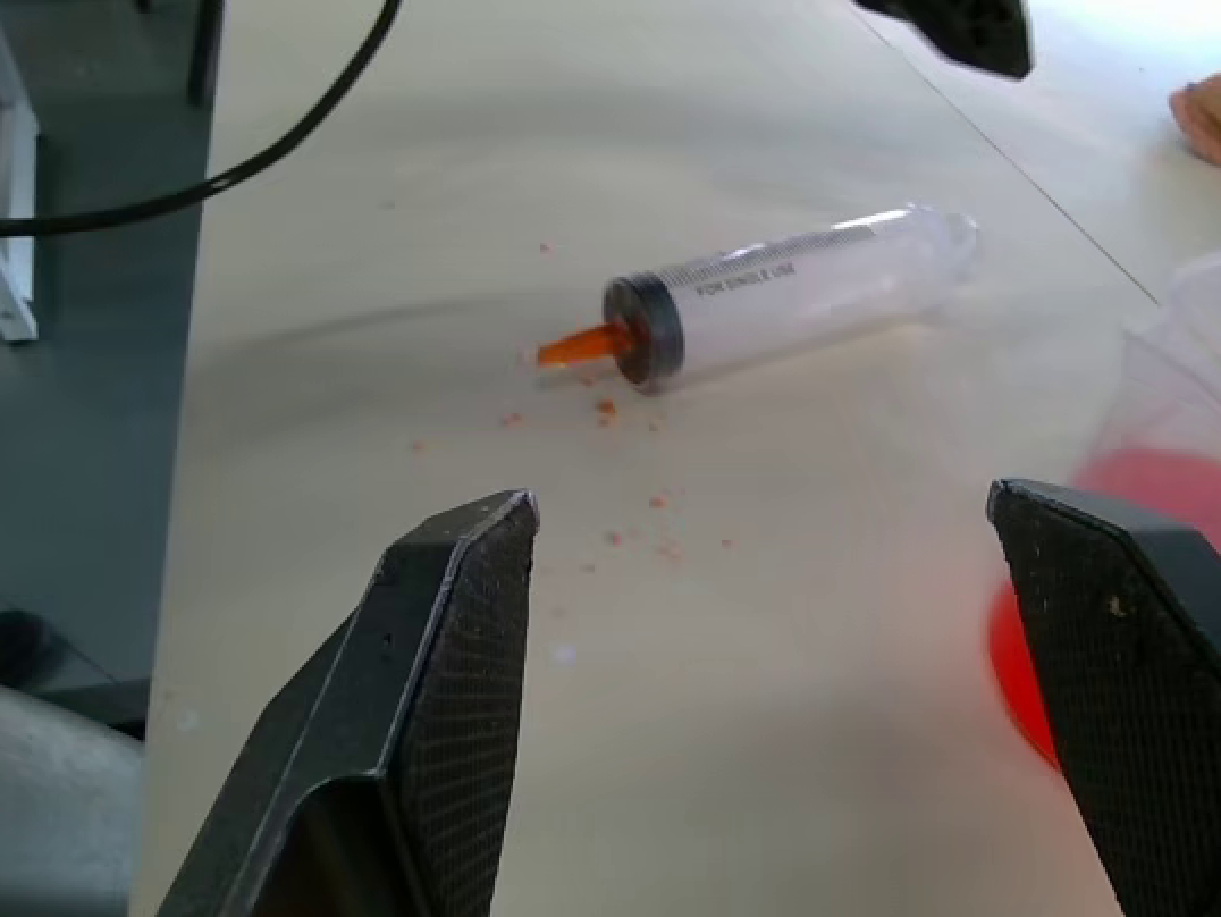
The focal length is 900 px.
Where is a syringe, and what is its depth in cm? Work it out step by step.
Pixel: (781, 291)
Endpoints: (745, 249), (772, 357)
Size in the image = √((772 − 745)² + (357 − 249)²) = 111 px
Real size ≈ 3.9 cm
Depth = focal length × real size ÷ size in the image = 900 × 3.9 ÷ 111 = 31.6 cm
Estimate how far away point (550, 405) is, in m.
0.293
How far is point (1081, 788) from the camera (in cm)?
8.2
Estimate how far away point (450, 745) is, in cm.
6.9
